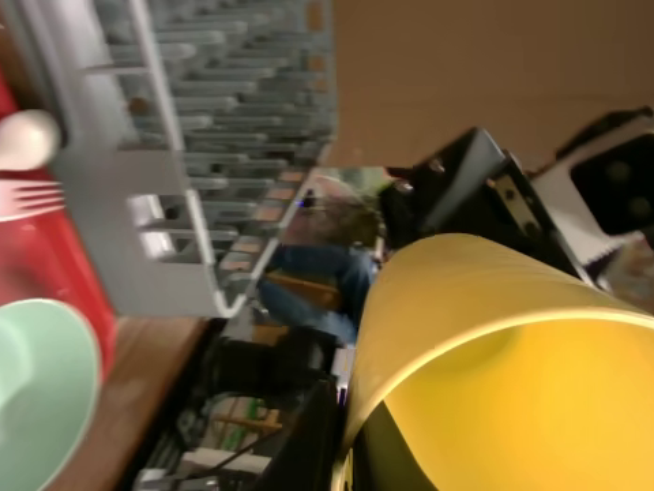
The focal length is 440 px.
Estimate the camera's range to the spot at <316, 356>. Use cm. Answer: Approximately 49.0 centimeters
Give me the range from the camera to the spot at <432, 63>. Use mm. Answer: Approximately 807 millimeters
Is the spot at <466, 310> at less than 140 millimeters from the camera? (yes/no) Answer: Yes
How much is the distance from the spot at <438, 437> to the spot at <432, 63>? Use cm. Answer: Approximately 79.9 centimeters
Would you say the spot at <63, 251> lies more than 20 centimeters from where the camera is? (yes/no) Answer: Yes
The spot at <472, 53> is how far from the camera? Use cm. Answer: Approximately 78.4 centimeters
